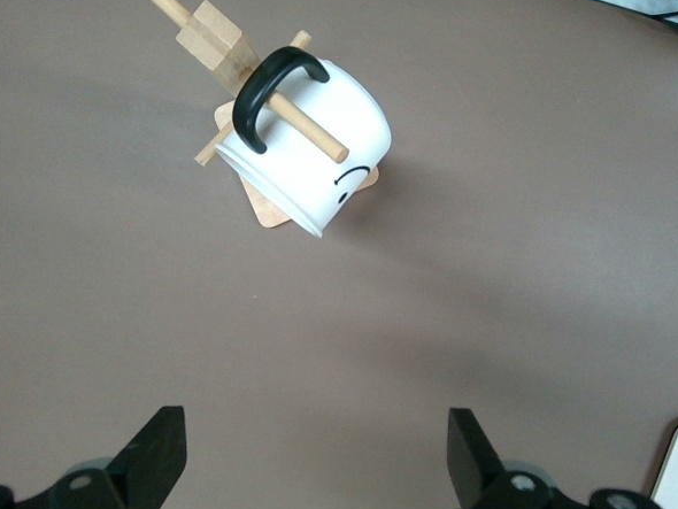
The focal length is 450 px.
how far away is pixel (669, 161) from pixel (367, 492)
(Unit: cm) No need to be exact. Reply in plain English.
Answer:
The actual distance between pixel (367, 492) and pixel (669, 161) is close to 57 cm.
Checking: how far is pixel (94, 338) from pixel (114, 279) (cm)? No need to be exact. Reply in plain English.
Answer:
Pixel (94, 338) and pixel (114, 279) sit about 8 cm from each other.
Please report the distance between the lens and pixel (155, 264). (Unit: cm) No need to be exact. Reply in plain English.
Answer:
Pixel (155, 264) is at a depth of 58 cm.
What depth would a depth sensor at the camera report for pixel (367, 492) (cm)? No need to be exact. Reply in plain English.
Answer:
The photo places pixel (367, 492) at a depth of 59 cm.
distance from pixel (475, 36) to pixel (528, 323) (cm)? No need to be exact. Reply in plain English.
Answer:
Measured point to point, pixel (475, 36) and pixel (528, 323) are 36 cm apart.
